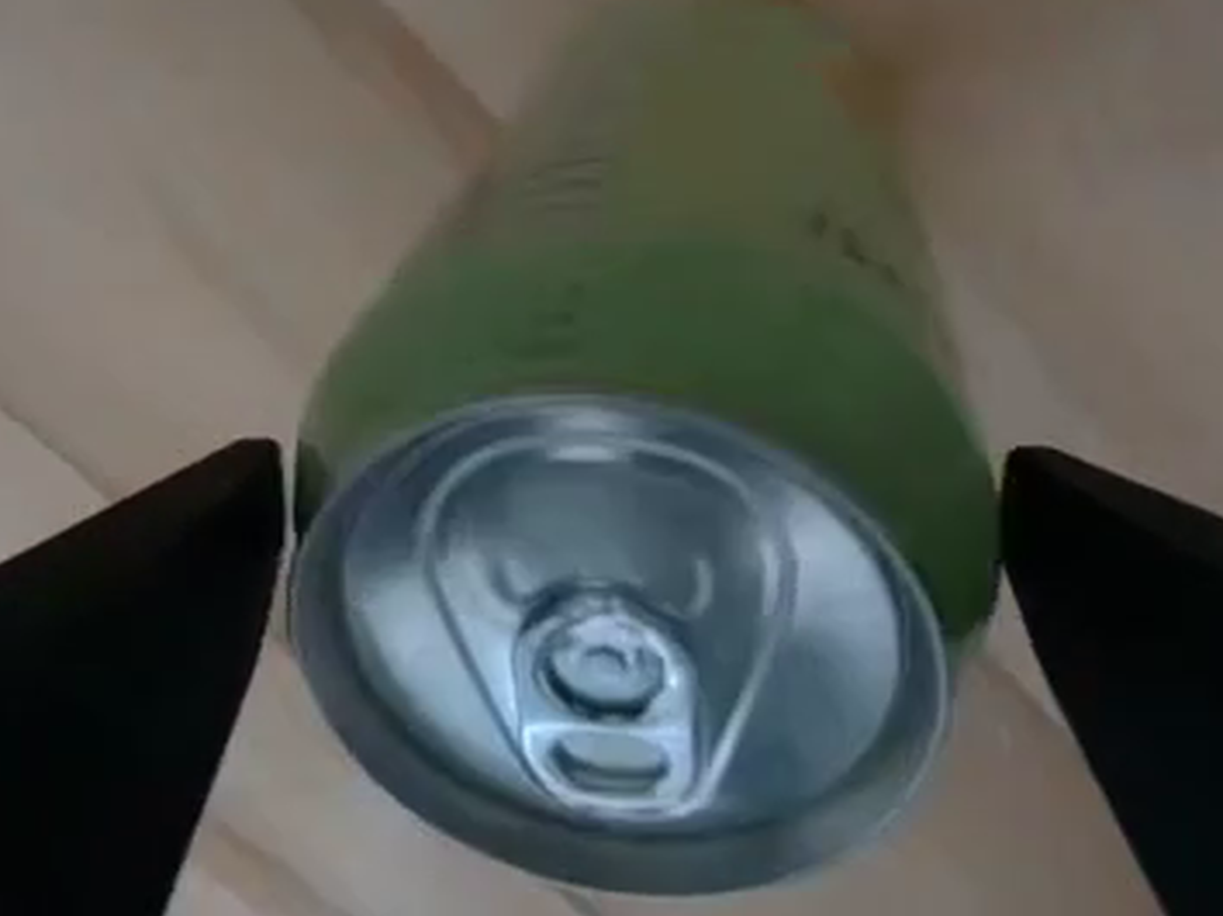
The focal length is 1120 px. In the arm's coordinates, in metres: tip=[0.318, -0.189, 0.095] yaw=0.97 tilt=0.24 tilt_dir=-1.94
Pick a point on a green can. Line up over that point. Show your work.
Green can: pixel (633, 558)
Spot straight below the gripper: (656, 502)
Gap right in the picture ≈ 0.000 m
Gap up in the picture ≈ 0.006 m (measured parallel to the ground, though from here the point appears below the landing spot)
Picture right, in the arm's axes = (cos(yaw), sin(yaw)) = (cos(0.97), sin(0.97)) = (0.565, 0.825)
Picture up, in the arm's axes = (-sin(yaw), cos(yaw)) = (-0.825, 0.565)
Move = gap right · picture right + gap up · picture up = 0.000 · (0.565, 0.825) + 0.006 · (-0.825, 0.565) = (-0.005, 0.003) m
Target = tip + move = (0.318, -0.189) + (-0.005, 0.003) = (0.313, -0.186) m
Distance to move = √((-0.005)² + 0.003²) = 0.006 m
Already lined up (within 0.02 m)? 0.006 < 0.02, so yes
